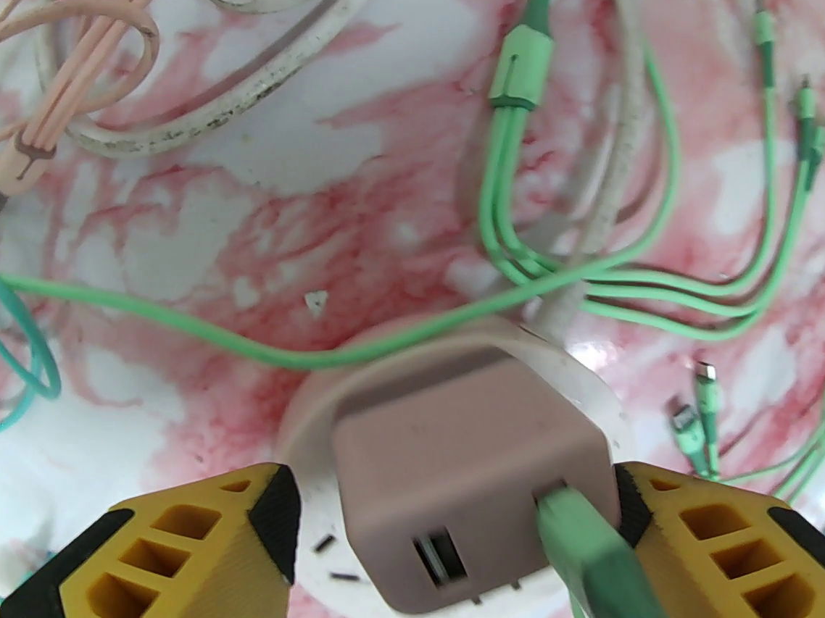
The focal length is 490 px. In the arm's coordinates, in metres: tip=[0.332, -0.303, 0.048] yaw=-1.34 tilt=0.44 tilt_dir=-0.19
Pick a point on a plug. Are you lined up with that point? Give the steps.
Plug: at (449, 454)
Spot straight below the gripper: (421, 474)
Gap right in the picture ≈ 0.002 m
Gap up in the picture ≈ 0.016 m
Picture right, in the arm's axes = (cos(yaw), sin(yaw)) = (cos(-1.34), sin(-1.34)) = (0.229, -0.973)
Picture up, in the arm's axes = (-sin(yaw), cos(yaw)) = (0.973, 0.229)
Move = gap right * picture right + gap up * picture up = 0.002 * (0.229, -0.973) + 0.016 * (0.973, 0.229) = (0.016, 0.002) m
Goal = tip + move = (0.332, -0.303) + (0.016, 0.002) = (0.348, -0.301) m
Length of the move = sqrt(0.016^2 + 0.002^2) = 0.016 m
Lined up (within 0.02 m)? 0.016 < 0.02, so yes
